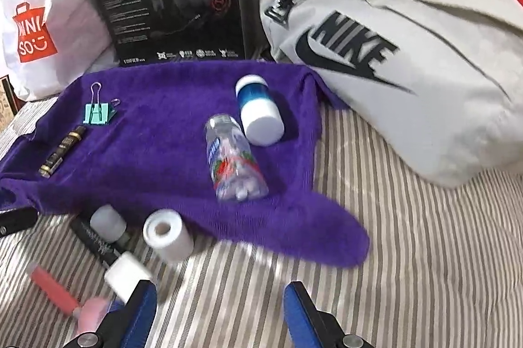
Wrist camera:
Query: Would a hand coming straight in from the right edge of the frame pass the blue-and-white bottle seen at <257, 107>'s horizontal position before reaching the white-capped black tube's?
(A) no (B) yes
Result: B
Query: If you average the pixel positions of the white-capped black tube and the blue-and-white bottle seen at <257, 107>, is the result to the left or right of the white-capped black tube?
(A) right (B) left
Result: A
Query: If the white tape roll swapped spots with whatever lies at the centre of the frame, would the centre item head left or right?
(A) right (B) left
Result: B
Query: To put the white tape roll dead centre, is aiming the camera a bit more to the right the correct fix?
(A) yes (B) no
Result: B
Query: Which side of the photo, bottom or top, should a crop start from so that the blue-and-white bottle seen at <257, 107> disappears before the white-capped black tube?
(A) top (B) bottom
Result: A
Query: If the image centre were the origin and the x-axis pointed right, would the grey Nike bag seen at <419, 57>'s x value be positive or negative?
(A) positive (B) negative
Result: A
